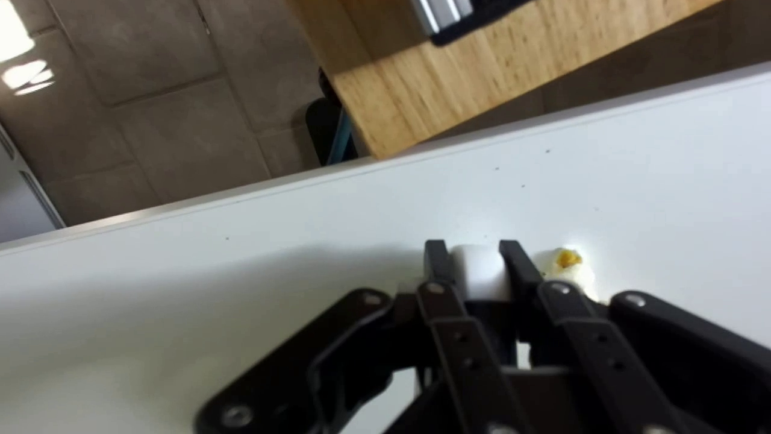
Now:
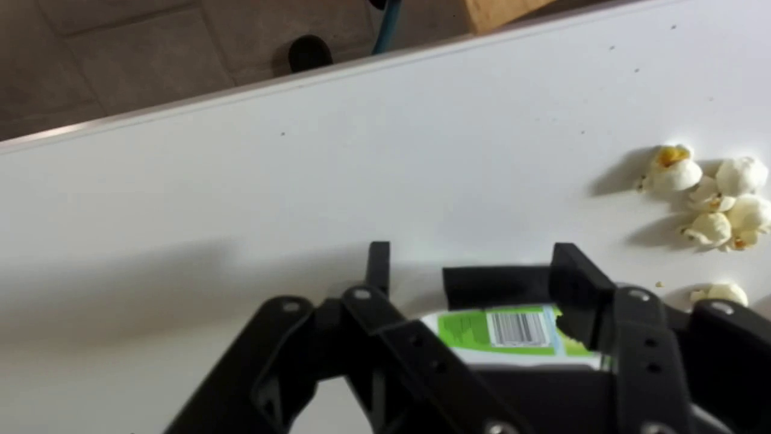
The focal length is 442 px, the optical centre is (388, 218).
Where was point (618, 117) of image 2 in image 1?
[516, 224]
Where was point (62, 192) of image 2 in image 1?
[53, 284]
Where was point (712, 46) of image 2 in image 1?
[587, 166]
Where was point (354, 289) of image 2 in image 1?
on the gripper
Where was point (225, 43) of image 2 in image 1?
[249, 107]
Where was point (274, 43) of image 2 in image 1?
[293, 105]
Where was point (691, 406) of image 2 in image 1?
on the gripper
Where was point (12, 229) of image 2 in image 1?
[15, 313]
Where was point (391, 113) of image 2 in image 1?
[316, 222]
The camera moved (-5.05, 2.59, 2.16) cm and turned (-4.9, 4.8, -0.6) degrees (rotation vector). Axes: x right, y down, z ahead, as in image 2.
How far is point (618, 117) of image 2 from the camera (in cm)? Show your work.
Match in image 1: (516, 224)
Lens distortion: small
With the camera's turn undone = (516, 224) rotated by (4.9, -4.8, 0.6) degrees = (477, 188)
Shift in x = 477 - 618 = -141 px
Pixels from centre = 477 - 388 = 89 px
Depth = (focal length * move right - pixels from centre * move ahead) / shift = (442 * (-5.05) - 89 * 2.16) / (-141) = (-2232.1 - 192.24) / (-141) = -2424.34 / (-141) = 17.2 cm
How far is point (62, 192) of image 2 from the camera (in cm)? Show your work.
Match in image 1: (53, 284)
Lens distortion: small
With the camera's turn undone = (53, 284) rotated by (4.9, -4.8, 0.6) degrees = (-6, 245)
Shift in x = -6 - 62 = -68 px
Pixels from centre = -6 - 388 = -394 px
Depth = (focal length * move right - pixels from centre * move ahead) / shift = (442 * (-5.05) - (-394) * 2.16) / (-68) = (-2232.1 - (-851.04)) / (-68) = -1381.06 / (-68) = 20.3 cm
